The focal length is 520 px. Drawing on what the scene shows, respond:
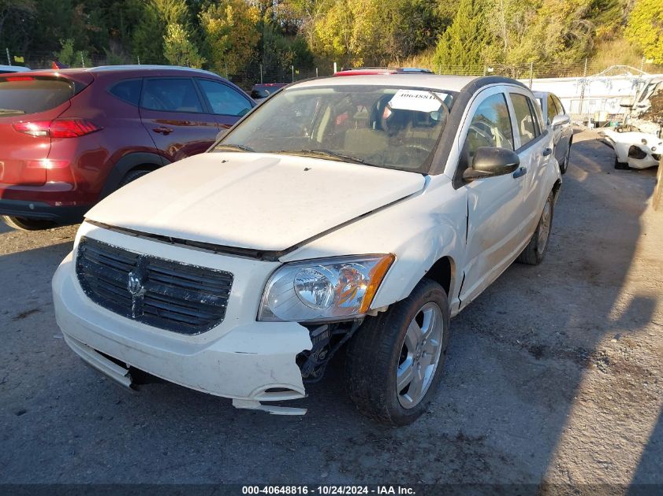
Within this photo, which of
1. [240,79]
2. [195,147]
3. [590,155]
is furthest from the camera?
[240,79]

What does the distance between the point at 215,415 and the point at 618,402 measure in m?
2.29

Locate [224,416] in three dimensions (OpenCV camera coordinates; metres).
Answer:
(-0.57, 0.91, 2.79)

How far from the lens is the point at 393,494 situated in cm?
229

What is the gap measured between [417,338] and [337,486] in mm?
823

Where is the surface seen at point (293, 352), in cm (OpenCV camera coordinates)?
(-16, 43, 214)

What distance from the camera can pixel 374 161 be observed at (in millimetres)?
3184

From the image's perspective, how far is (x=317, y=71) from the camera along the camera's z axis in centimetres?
4257

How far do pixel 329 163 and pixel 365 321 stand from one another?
1.16m

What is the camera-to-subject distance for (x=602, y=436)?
2706 millimetres

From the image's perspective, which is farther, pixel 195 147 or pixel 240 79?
pixel 240 79

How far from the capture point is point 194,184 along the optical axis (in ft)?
9.62

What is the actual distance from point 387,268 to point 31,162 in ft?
12.6

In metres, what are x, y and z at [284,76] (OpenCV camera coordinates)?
(-3.57, -13.17, 39.98)

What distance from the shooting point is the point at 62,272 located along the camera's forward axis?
2.82 meters

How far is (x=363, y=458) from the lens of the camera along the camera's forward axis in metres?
2.50

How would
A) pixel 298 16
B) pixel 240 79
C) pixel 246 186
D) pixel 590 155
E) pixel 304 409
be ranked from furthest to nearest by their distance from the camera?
1. pixel 298 16
2. pixel 240 79
3. pixel 590 155
4. pixel 246 186
5. pixel 304 409

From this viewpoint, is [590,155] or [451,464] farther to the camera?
[590,155]

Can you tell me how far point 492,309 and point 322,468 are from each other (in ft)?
7.69

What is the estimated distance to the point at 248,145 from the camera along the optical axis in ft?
12.2

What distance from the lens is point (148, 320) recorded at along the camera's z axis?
94.4 inches

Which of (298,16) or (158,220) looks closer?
(158,220)

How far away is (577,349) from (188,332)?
2703 mm
